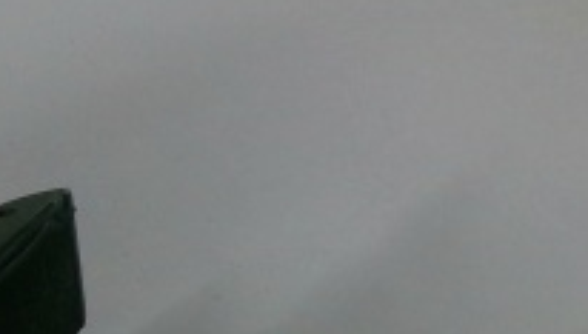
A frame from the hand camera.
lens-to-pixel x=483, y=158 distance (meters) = 0.157
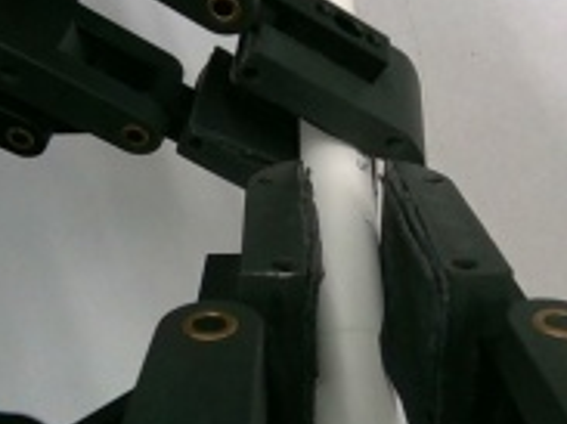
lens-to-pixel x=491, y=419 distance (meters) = 0.074
